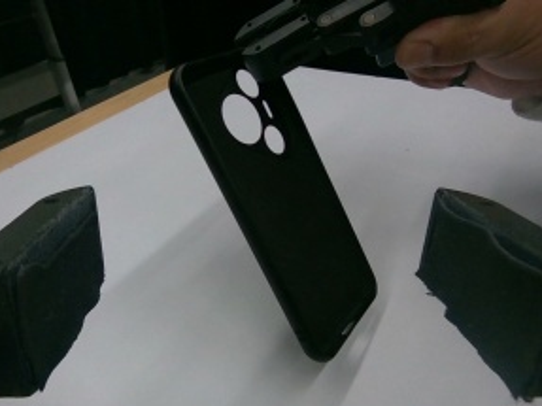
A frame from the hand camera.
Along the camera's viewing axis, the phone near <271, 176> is 21.8 cm out.
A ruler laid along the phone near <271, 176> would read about 16.6 cm.
